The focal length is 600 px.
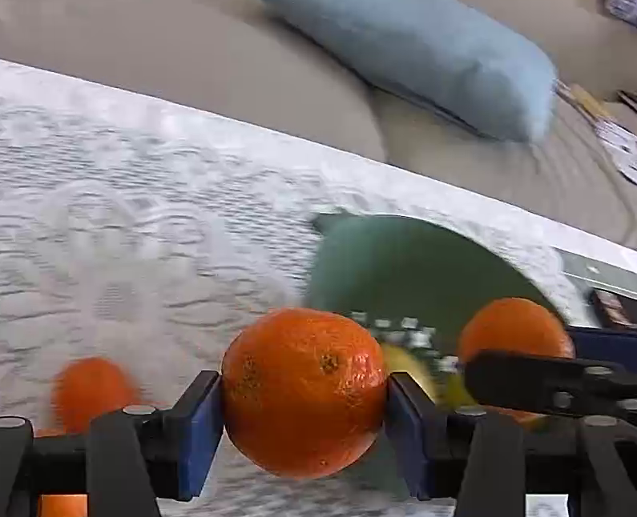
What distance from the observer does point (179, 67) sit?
0.635m

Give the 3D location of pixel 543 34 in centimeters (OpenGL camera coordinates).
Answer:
(56.1, 55.5, -133.8)

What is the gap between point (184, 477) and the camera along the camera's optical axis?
0.102 meters

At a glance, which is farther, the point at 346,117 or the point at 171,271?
the point at 346,117

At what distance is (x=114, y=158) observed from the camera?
46.4 cm

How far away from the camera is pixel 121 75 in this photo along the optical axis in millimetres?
583

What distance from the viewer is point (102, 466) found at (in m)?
0.082

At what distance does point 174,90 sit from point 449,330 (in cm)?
38.0

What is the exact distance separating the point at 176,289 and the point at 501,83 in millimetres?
570

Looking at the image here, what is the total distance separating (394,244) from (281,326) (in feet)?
0.862

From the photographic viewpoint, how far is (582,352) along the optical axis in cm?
20.9

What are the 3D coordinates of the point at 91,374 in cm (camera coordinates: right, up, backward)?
(-10.7, -5.5, -26.5)

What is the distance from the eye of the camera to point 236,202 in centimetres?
48.4

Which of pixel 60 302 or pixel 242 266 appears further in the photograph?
pixel 242 266

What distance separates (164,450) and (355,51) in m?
0.776

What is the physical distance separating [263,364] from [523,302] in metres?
0.109

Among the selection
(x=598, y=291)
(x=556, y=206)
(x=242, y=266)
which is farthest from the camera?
(x=556, y=206)

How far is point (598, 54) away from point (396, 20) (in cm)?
90.3

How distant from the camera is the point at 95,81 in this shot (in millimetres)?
557

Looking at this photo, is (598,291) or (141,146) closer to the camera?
(141,146)

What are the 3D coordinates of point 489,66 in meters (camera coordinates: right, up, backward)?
(0.236, 0.263, -0.769)

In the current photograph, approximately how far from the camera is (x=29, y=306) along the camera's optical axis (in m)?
0.322

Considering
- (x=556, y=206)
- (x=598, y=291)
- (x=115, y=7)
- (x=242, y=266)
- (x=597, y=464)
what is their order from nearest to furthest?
(x=597, y=464), (x=242, y=266), (x=598, y=291), (x=115, y=7), (x=556, y=206)
